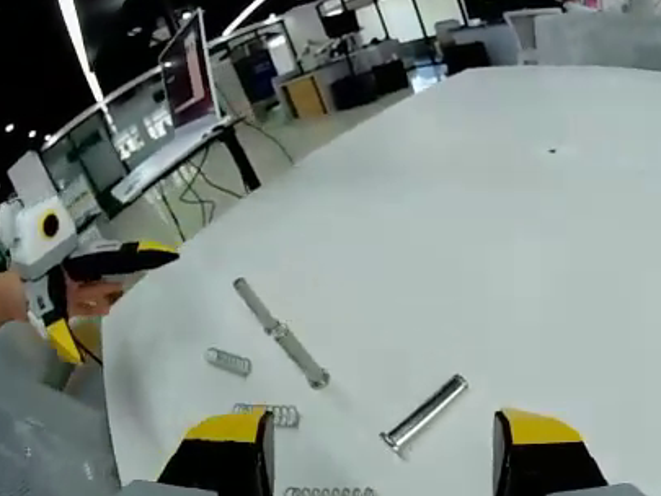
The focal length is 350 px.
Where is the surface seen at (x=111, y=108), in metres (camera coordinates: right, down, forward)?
(-3.403, -2.137, 4.211)

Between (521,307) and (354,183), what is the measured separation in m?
0.34

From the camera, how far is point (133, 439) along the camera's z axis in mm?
255

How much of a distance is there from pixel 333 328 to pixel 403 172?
277 millimetres

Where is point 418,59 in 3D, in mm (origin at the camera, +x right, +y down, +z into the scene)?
(1268, -2926, 4638)

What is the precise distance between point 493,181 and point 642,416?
11.70 inches

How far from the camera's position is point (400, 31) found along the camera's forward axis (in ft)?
14.81

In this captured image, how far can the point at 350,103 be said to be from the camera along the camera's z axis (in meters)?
4.77

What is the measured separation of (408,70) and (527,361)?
5.45 metres

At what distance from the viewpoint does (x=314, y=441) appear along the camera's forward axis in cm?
19.6

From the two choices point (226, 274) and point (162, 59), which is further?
point (162, 59)

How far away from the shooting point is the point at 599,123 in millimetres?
378

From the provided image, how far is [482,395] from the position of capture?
0.17m

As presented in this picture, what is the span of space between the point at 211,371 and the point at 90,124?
18.432 ft

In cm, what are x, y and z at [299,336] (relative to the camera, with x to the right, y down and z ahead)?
(-2.7, 7.4, 28.3)

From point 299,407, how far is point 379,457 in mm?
73

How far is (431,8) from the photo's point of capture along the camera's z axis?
407.9cm

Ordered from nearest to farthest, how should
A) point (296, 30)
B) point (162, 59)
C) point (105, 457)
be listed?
1. point (105, 457)
2. point (162, 59)
3. point (296, 30)

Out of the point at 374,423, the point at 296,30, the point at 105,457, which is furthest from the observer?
the point at 296,30

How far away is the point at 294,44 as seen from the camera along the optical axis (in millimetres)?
4915

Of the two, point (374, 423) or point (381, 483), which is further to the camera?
point (374, 423)

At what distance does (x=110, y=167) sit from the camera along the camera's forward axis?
174.95 inches

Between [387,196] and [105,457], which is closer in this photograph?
[105,457]
